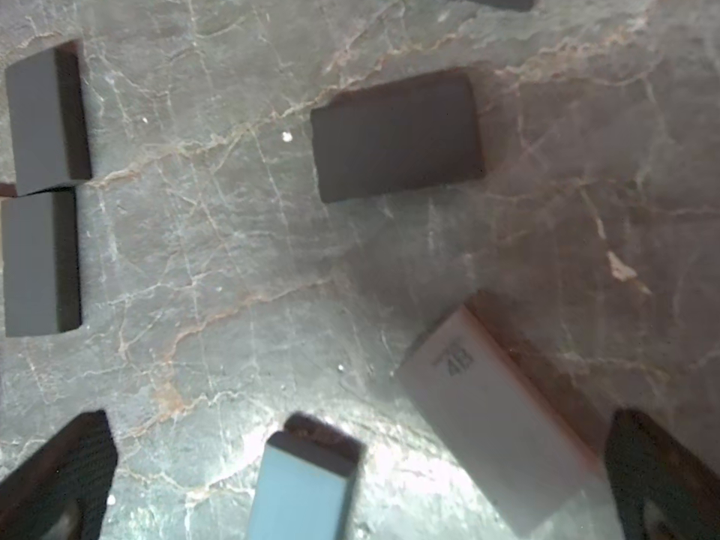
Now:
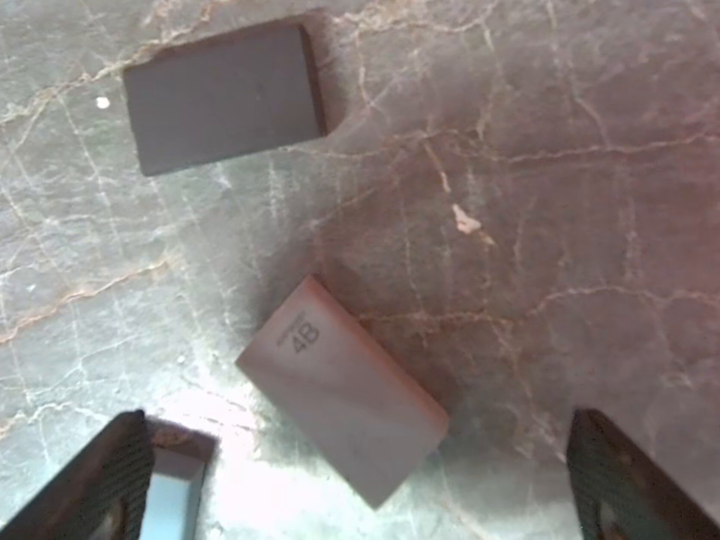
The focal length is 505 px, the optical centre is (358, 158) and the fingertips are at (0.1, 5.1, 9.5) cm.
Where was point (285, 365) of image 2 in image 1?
[438, 385]
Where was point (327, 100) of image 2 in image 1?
[486, 145]
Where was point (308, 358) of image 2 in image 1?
[461, 382]
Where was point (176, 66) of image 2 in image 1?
[355, 108]
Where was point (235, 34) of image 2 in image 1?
[405, 83]
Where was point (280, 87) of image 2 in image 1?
[446, 131]
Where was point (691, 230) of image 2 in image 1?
out of view
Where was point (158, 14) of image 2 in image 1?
[338, 63]
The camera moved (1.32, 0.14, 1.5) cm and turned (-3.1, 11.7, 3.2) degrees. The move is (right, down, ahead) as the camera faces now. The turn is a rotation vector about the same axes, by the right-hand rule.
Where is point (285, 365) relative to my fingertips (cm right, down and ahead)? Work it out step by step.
Match in image 1: (438, 385)
Lens distortion: small
With the camera's turn undone = (438, 385) rotated by (3.1, -11.7, -3.2) degrees = (345, 348)
Disparity in x = 345 - 285 = 60 px
Pixels from centre = 345 - 358 = -13 px
Depth = (focal length * move right - pixels from centre * move ahead) / disparity = (505 * 1.32 - (-13) * 1.5) / 60 = (666.6 - (-19.5)) / 60 = 686.1 / 60 = 11.4 cm
Right of the camera ≈ -1.7 cm
Down from the camera ≈ 4.4 cm
Offset = (right, down, depth) - fingertips = (-1.7, 4.4, 11.4) - (0.1, 5.1, 9.5) = (-1.8, -0.7, 1.9) cm
Would the fingertips close on that exact spot? no
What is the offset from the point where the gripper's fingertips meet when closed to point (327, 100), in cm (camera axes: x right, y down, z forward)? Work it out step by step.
Match in image 1: (486, 145)
Lens distortion: small
With the camera's turn undone = (486, 145) rotated by (3.1, -11.7, -3.2) degrees = (379, 114)
Disparity in x = 379 - 327 = 52 px
Pixels from centre = 379 - 358 = 21 px
Depth = (focal length * move right - pixels from centre * move ahead) / disparity = (505 * 1.32 - 21 * 1.5) / 52 = (666.6 - 31.5) / 52 = 635.1 / 52 = 12.2 cm
Right of the camera = (x - centre x) * depth / focal length = (327 - 358) * 12.2 / 505 = -0.7 cm
Down from the camera = (y - centre y) * depth / focal length = (100 - 158) * 12.2 / 505 = -1.4 cm
Offset = (right, down, depth) - fingertips = (-0.7, -1.4, 12.2) - (0.1, 5.1, 9.5) = (-0.8, -6.5, 2.7) cm
Would the fingertips close on that exact spot? no
